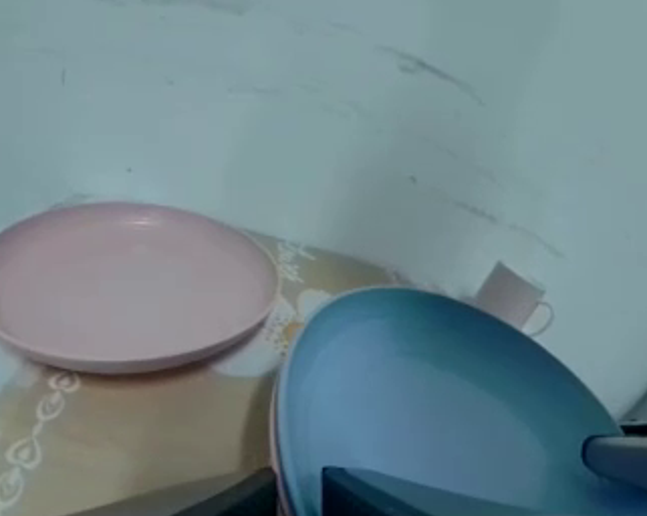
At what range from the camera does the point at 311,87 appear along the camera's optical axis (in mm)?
380

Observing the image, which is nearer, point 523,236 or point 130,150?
point 130,150

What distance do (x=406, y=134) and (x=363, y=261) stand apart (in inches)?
7.59

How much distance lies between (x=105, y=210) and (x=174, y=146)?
143 mm

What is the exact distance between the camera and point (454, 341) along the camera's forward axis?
0.202 m

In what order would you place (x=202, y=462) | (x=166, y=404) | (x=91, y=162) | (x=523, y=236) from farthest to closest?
(x=523, y=236), (x=91, y=162), (x=166, y=404), (x=202, y=462)

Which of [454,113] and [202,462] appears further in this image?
[454,113]

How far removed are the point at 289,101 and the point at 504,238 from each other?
0.399 metres

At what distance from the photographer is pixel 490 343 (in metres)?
0.204

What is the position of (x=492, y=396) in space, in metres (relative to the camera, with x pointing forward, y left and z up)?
(0.185, -0.121, -0.091)

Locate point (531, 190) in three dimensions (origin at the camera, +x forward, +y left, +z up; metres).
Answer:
(0.463, -0.339, 0.122)

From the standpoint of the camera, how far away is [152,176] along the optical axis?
15.47 inches

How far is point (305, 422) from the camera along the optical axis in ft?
0.403

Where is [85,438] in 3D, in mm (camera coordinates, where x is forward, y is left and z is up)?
(108, 120, -86)

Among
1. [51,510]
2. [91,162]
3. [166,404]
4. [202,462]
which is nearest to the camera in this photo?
[51,510]

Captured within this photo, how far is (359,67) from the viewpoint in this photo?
1.236 ft

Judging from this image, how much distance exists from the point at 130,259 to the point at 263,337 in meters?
0.152

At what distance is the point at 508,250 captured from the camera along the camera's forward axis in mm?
502

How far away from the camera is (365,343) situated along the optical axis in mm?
172

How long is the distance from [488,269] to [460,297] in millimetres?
73

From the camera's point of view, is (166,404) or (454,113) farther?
(454,113)

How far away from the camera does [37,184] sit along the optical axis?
0.362 meters

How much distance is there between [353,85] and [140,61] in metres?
0.275
